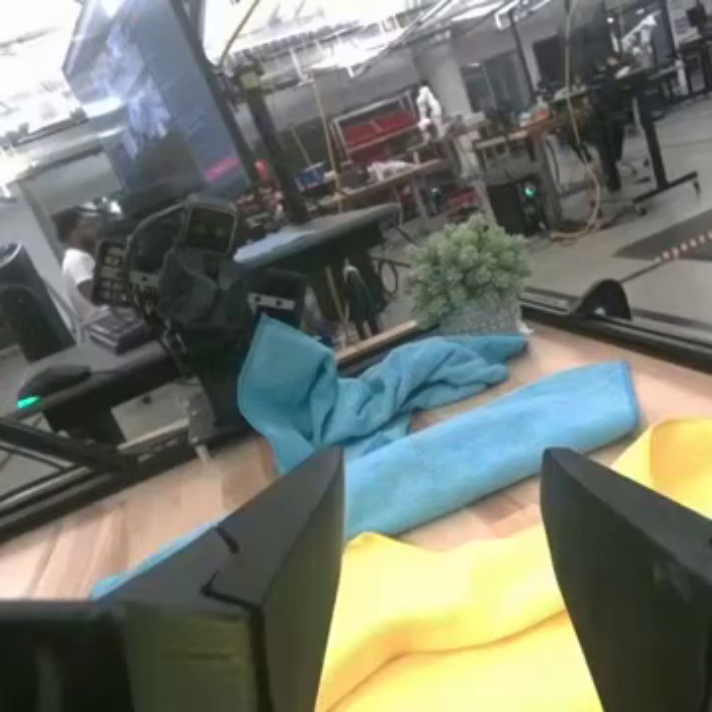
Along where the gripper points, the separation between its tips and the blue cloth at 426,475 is 0.318 meters.
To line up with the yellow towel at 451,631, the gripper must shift right.
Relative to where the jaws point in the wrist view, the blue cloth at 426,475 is 0.191 meters down.
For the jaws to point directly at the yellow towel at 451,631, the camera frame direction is down.
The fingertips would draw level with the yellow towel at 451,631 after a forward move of 0.164 meters.
